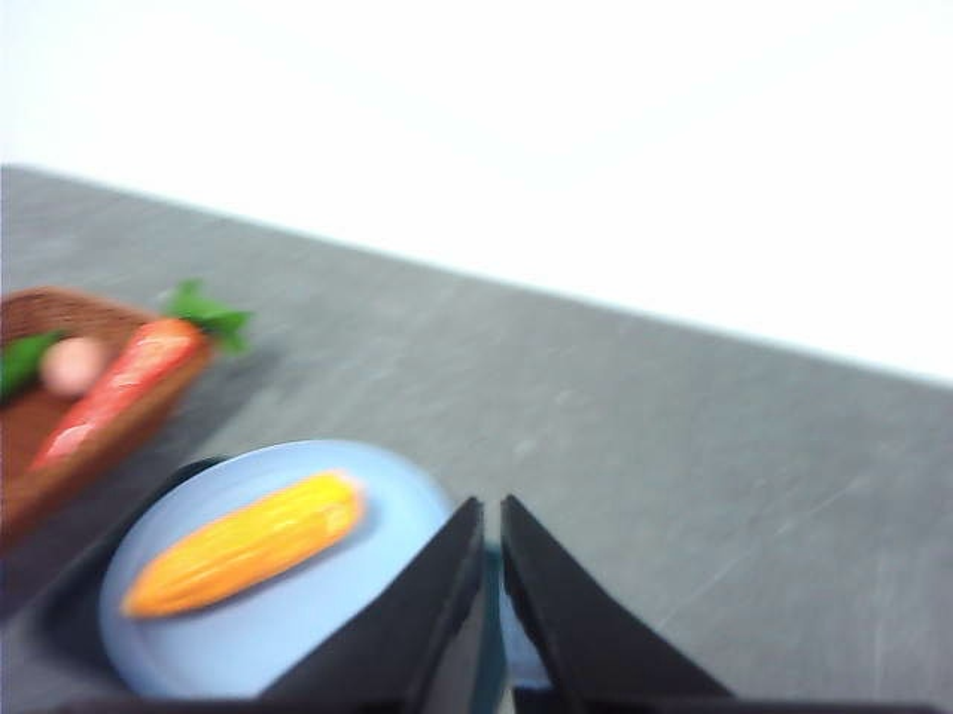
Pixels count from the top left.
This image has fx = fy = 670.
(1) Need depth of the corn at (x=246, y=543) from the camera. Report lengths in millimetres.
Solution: 392 millimetres
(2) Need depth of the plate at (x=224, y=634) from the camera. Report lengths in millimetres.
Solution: 386 millimetres
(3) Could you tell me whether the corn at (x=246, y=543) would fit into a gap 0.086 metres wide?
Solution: Yes
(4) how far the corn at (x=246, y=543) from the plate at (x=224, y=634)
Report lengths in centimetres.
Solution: 5.2 centimetres
